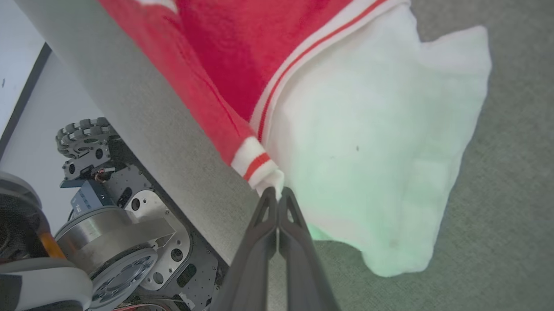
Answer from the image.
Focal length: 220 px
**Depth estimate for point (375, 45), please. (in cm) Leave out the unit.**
11.7

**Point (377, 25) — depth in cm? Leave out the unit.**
11.5

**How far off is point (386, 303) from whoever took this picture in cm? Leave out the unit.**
14.5

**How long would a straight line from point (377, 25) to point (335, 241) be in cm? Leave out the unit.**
13.3

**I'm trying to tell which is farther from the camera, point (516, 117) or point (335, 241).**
point (335, 241)

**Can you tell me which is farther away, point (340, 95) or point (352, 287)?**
point (352, 287)

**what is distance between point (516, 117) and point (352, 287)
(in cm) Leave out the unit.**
13.7

